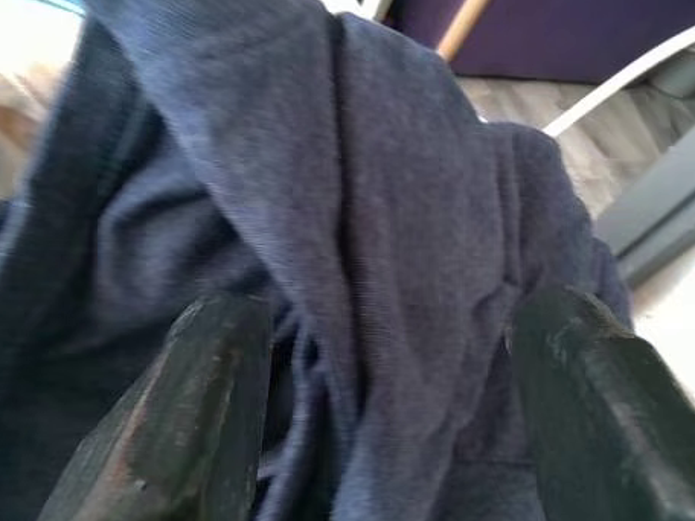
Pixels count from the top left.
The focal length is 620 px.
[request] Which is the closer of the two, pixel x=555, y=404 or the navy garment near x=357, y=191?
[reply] pixel x=555, y=404
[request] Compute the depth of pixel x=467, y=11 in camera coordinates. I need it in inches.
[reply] 40.5 in
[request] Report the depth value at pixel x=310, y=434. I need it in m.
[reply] 0.110 m
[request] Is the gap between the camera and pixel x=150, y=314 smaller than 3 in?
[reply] nope
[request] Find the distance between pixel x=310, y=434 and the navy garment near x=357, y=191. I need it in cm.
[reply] 4.5 cm
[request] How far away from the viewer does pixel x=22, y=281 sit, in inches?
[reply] 4.6 in
